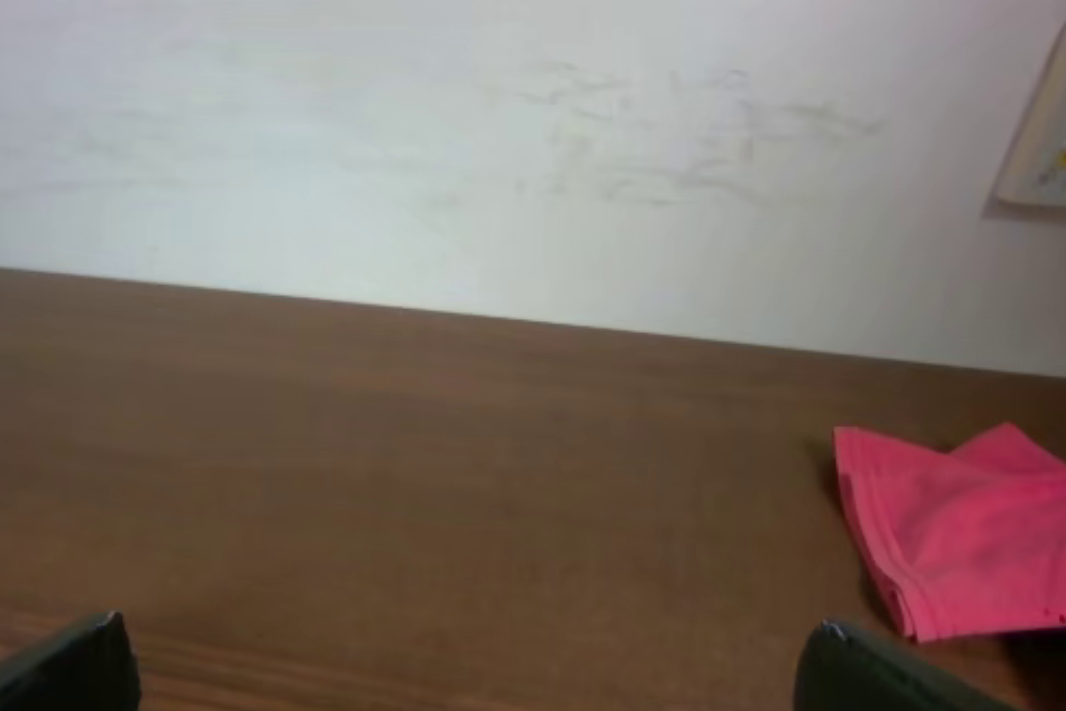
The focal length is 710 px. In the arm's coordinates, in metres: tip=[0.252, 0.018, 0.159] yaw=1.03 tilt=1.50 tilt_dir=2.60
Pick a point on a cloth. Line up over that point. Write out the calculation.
Cloth: pixel (1014, 543)
Spot straight below the gripper: below the picture
Error right in the picture ≈ 0.260 m
Error up in the picture ≈ 0.188 m
Picture right, in the arm's axes = (cos(yaw), sin(yaw)) = (cos(1.03), sin(1.03)) = (0.515, 0.857)
Picture up, in the arm's axes = (-sin(yaw), cos(yaw)) = (-0.857, 0.515)
Move = error right × picture right + error up × picture up = 0.260 × (0.515, 0.857) + 0.188 × (-0.857, 0.515) = (-0.027, 0.320) m
New position = tip + move = (0.252, 0.018) + (-0.027, 0.320) = (0.225, 0.338) m
Distance to move = √((-0.027)² + 0.320²) = 0.321 m
Lined up before the move (within 0.02 m)? 0.321 ≥ 0.02, so no
